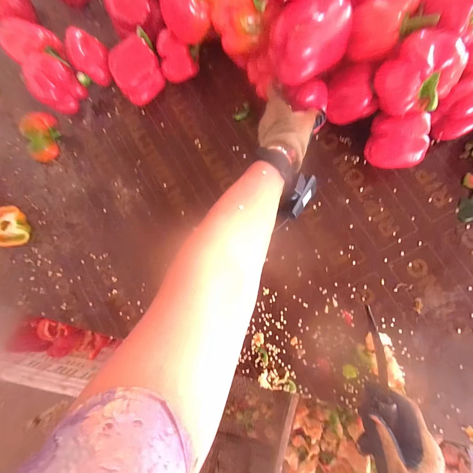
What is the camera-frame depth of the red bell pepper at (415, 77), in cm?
31.0
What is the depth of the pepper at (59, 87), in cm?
44.0
